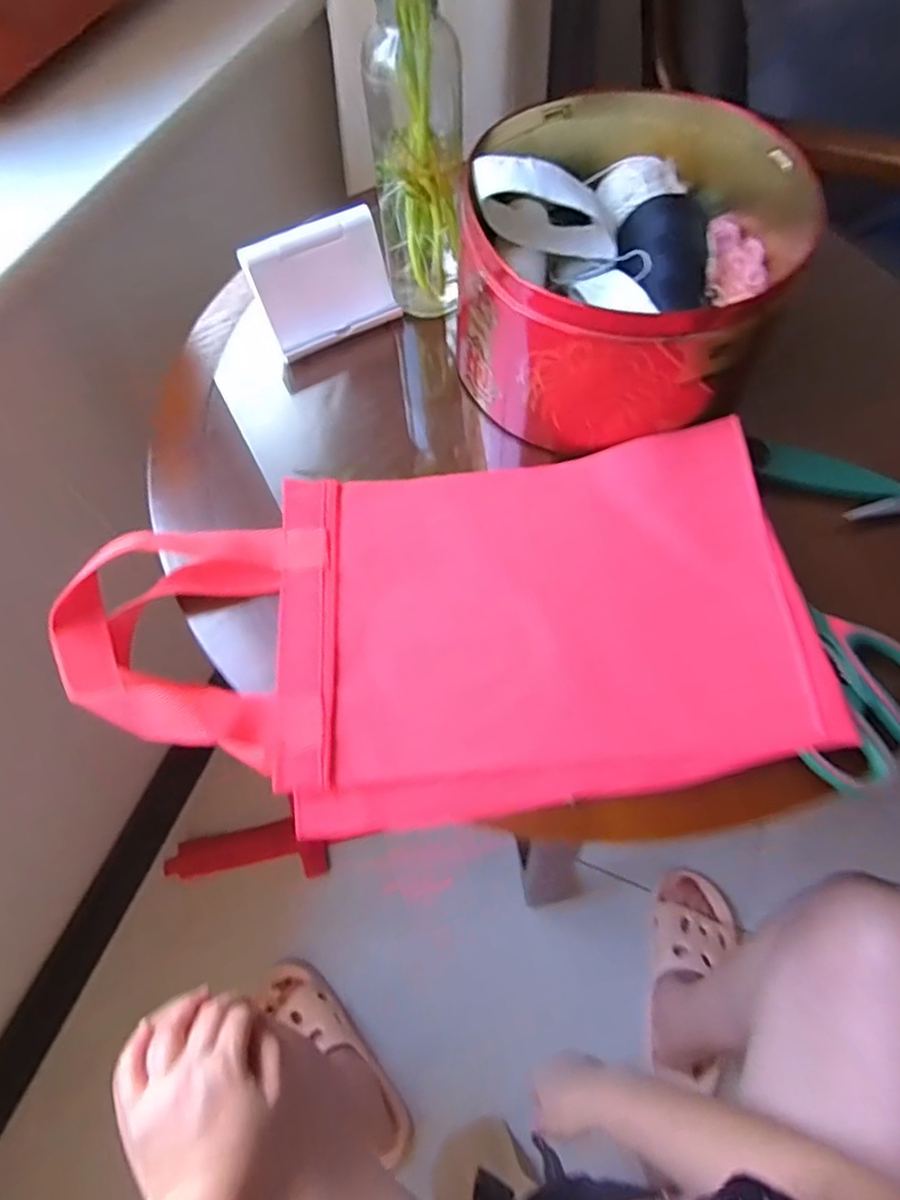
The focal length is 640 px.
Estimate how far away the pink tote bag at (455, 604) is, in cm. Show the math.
Endpoints: (66, 696), (803, 594)
Real size ~ 42.5 cm
Apparent size = sqrt((803 - 66)**2 + (696 - 594)**2) = 744 px
Depth = focal length * real size / apparent size = 640 * 42.5 / 744 = 36.6 cm
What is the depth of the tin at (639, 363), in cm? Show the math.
Endpoints: (459, 224), (826, 224)
Real size ~ 23.7 cm
Apparent size = 826 - 459 = 367 px
Depth = focal length * real size / apparent size = 640 * 23.7 / 367 = 41.3 cm
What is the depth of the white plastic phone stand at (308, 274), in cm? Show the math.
Endpoints: (251, 289), (379, 238)
Real size ~ 9.8 cm
Apparent size = sqrt((379 - 251)**2 + (289 - 238)**2) = 138 px
Depth = focal length * real size / apparent size = 640 * 9.8 / 138 = 45.4 cm
